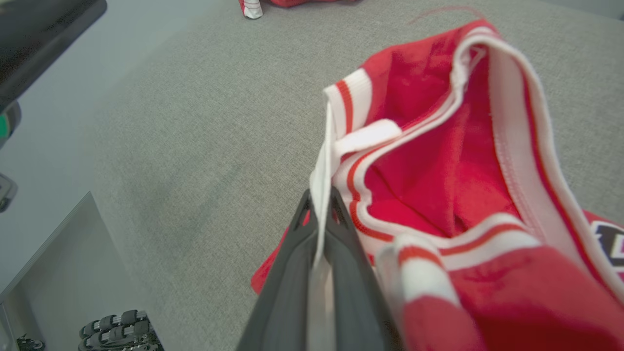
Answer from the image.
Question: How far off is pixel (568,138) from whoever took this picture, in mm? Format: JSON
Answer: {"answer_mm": 161}

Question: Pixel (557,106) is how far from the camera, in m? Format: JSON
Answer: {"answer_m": 0.170}

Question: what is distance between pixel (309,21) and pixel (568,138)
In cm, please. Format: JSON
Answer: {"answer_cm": 29.0}

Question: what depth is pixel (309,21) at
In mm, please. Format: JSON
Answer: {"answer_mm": 305}

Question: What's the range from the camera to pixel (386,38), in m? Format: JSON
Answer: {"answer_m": 0.253}

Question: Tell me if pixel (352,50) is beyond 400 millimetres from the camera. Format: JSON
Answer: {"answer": false}

